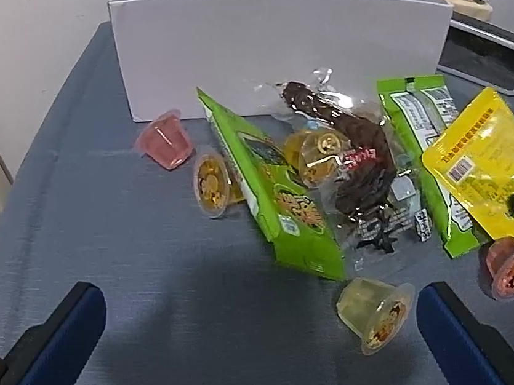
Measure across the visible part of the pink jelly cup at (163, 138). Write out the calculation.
True size ≈ 4.0 cm
Opposite edges: (151, 122), (182, 163)
Size in pixels = √((182 - 151)² + (163 - 122)²) = 51 px
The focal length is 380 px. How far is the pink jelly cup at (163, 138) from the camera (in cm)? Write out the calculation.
Depth = focal length · true size / size in pixels = 380 · 4.0 / 51 = 29.8 cm
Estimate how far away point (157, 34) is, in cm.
27.2
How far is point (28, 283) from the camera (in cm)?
21.7
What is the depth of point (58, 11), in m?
0.537
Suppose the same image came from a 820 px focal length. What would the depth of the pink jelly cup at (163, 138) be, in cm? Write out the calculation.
Depth = focal length · true size / size in pixels = 820 · 4.0 / 51 = 64.3 cm
